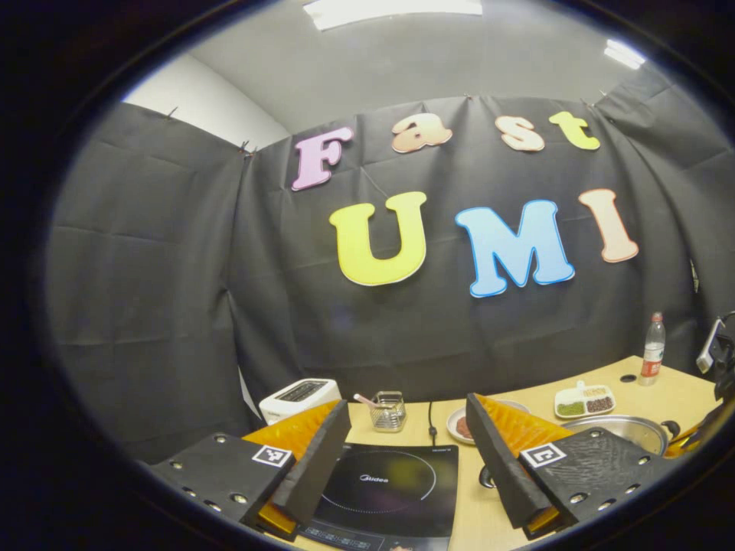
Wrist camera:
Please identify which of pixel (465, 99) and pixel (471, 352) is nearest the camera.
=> pixel (471, 352)
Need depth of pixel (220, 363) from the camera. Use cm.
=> 77.7
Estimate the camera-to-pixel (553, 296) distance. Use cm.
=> 64.2
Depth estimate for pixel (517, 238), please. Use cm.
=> 71.4
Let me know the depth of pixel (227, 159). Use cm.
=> 107.8
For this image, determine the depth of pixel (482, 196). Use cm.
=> 77.5
